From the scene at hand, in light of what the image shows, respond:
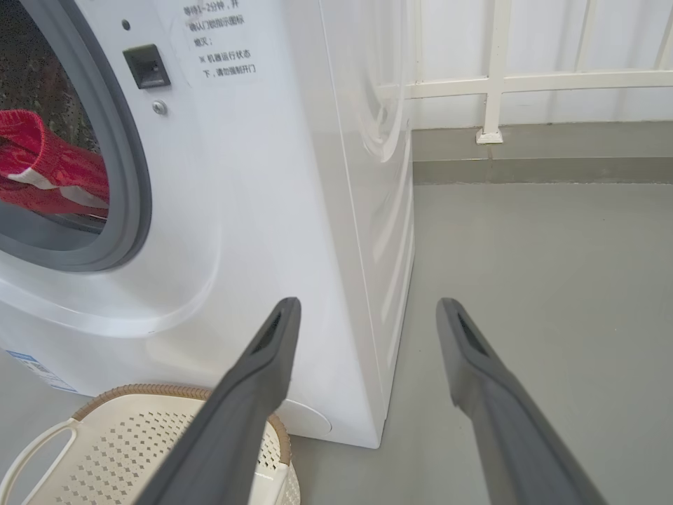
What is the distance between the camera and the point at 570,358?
477 millimetres

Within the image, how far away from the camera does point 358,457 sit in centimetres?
43.7

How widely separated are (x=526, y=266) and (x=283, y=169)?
58.8 cm

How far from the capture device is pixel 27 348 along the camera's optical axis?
49.9 cm

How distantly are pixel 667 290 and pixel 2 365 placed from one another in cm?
125.7

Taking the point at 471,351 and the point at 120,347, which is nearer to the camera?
the point at 471,351

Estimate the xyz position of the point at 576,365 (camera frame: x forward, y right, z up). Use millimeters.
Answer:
(469, 347, -163)

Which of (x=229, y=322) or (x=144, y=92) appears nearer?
(x=144, y=92)

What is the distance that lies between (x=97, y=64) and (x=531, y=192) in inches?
33.92

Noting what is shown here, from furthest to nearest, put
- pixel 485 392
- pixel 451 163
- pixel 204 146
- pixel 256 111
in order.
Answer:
pixel 451 163 → pixel 204 146 → pixel 256 111 → pixel 485 392

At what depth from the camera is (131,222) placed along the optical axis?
282 millimetres

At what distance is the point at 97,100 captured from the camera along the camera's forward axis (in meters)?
0.217

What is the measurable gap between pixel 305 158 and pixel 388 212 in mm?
214

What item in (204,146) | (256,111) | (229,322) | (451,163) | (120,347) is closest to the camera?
(256,111)

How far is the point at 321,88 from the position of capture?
7.32 inches

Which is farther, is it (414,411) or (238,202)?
(414,411)

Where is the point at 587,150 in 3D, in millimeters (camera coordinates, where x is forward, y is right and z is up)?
(804, 627, 255)

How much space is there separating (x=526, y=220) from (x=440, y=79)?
0.455 metres

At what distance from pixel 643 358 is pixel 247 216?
1.892ft

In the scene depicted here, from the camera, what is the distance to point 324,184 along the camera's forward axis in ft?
0.663

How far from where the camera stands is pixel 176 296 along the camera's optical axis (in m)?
0.335

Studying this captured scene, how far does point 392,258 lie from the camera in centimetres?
42.0

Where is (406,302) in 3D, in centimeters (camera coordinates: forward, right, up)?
(59.9, 12.5, -8.9)
